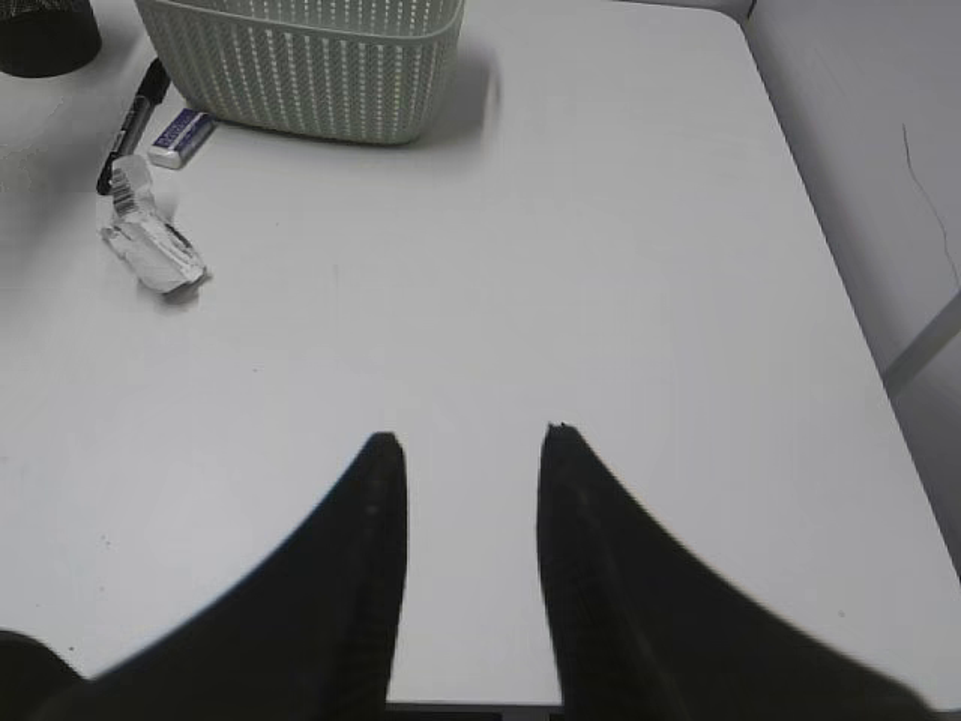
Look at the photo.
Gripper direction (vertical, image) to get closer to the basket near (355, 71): up.
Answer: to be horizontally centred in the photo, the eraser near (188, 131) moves right.
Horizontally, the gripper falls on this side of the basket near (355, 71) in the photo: right
